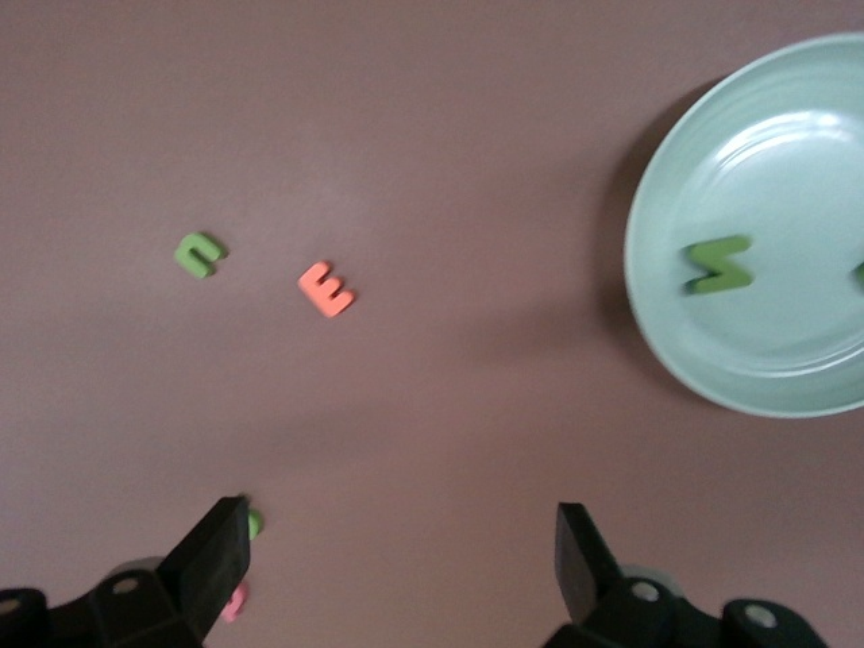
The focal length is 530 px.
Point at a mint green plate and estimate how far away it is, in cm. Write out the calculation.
Position in the image: (760, 162)
Endpoints: (744, 68), (744, 411)
Size in the image = 411 - 68 = 343 px
Real size ≈ 18.3 cm
Distance from the camera = focal length · real size / size in the image = 530 · 18.3 / 343 = 28.3 cm
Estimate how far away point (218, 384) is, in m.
0.352
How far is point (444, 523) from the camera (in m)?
0.364
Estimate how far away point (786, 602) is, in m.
0.357
